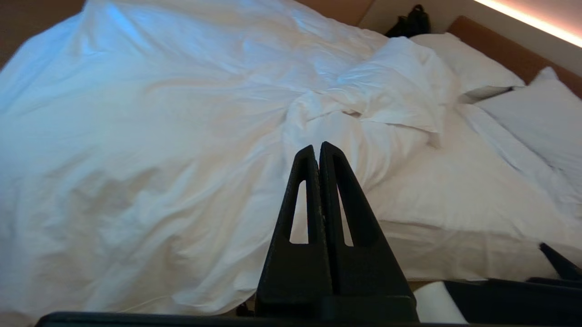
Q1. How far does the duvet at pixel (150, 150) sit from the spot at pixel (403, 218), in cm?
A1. 57.7

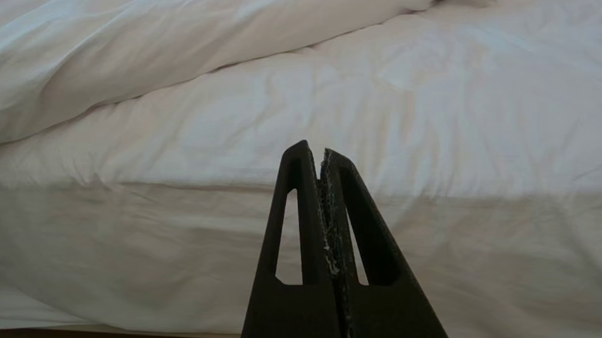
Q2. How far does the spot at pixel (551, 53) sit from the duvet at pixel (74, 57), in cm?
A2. 50.9

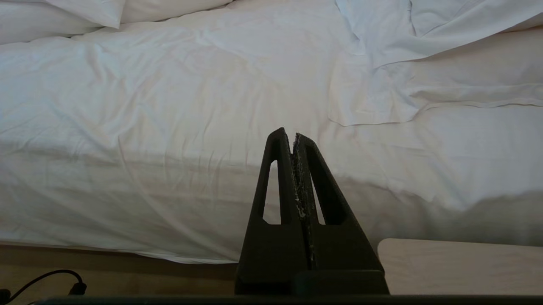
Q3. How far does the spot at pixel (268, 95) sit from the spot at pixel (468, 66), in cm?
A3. 27.2

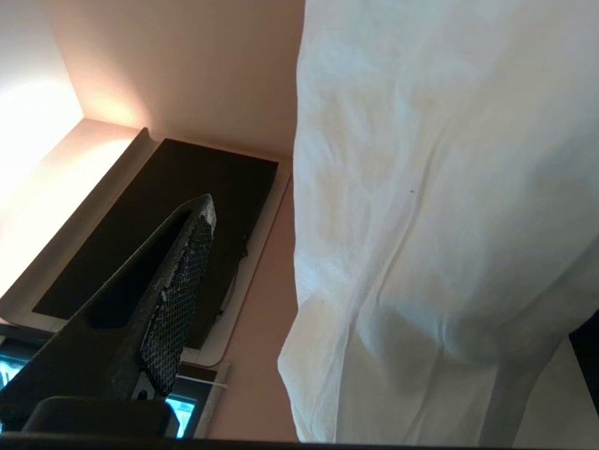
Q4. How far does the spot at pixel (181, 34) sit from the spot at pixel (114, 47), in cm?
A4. 28.9

